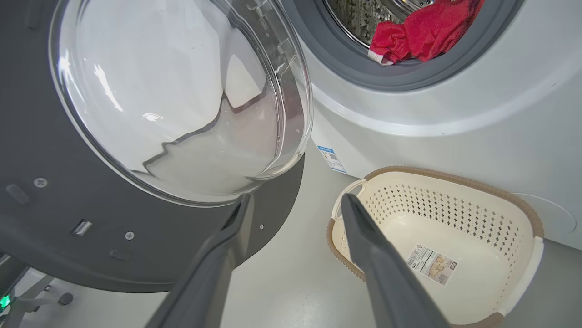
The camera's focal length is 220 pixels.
Q1. One statement says the cream basket @ [435, 210] is right of the image centre; another says it is left. Which should be accepted, the first or the second?
A1. the first

Q2. If this photo were rotated 180 degrees, would the washing machine @ [469, 114] end up left of centre?
A2. yes

Q3. Moving the cream basket @ [435, 210] away from the photo's centre by pushing: which side is the pusher on, left or right?
A3. left

